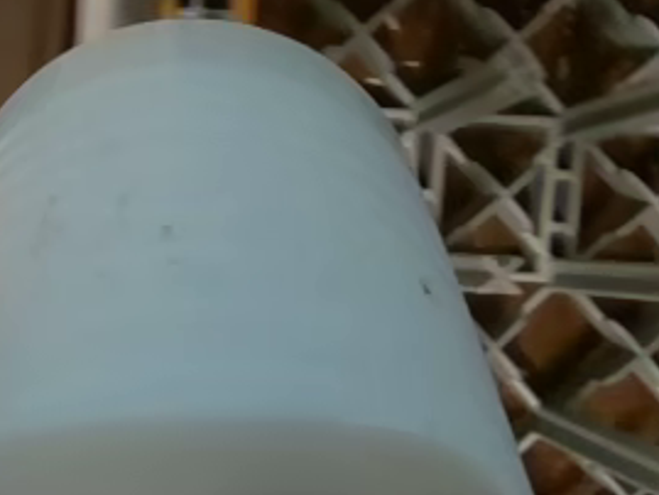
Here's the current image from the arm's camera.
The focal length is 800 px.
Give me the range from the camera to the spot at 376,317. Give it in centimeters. 6.7 centimeters
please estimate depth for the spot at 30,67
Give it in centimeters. 28.7 centimeters
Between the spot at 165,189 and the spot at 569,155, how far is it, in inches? 10.4 inches
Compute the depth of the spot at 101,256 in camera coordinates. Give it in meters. 0.065 meters
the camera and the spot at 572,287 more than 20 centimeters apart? yes
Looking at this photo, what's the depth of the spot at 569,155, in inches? 12.3 inches
